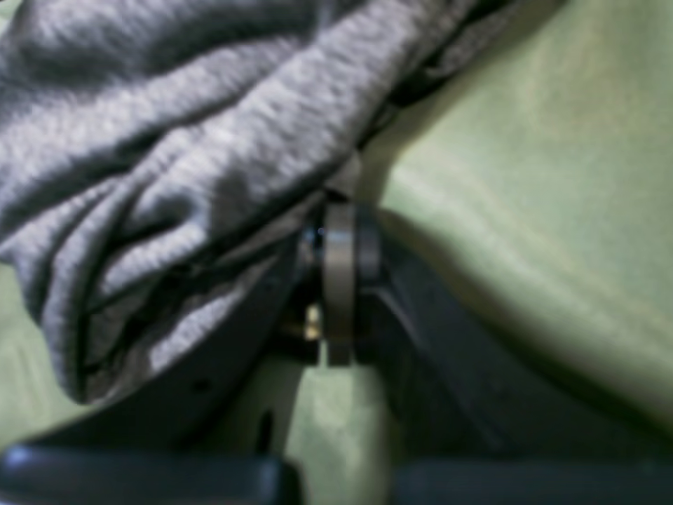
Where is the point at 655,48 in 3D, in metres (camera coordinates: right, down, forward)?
(0.076, -0.049, 0.089)

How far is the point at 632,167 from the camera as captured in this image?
3.38 inches

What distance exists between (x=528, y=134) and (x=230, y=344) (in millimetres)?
88

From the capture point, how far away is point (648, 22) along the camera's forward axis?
0.091m

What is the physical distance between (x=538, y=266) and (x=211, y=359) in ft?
0.244

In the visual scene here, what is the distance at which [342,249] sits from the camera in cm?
9.3

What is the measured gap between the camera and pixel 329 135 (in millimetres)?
108

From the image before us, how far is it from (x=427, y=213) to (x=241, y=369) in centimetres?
6.6

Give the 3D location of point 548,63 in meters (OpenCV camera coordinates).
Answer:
(0.056, -0.050, 0.100)

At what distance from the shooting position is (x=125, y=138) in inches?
5.06

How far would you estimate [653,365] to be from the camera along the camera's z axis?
0.077 m

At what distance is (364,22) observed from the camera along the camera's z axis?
105 mm

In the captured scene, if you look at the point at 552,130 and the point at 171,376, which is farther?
the point at 552,130

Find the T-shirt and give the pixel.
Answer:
(178, 141)

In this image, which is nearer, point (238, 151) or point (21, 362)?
point (238, 151)

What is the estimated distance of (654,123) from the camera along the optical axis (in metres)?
0.086

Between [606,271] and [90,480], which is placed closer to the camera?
[90,480]

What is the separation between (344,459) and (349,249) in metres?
0.059
